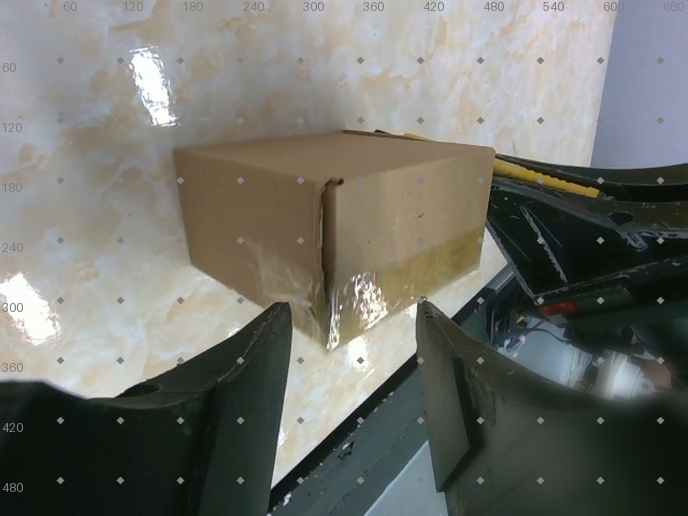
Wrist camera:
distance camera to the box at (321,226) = 13 centimetres.
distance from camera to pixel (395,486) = 46 centimetres.
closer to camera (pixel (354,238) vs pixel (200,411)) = Pixel (200,411).
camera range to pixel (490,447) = 7 centimetres.
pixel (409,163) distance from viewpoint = 16 centimetres.
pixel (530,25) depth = 40 centimetres.
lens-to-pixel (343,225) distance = 13 centimetres.
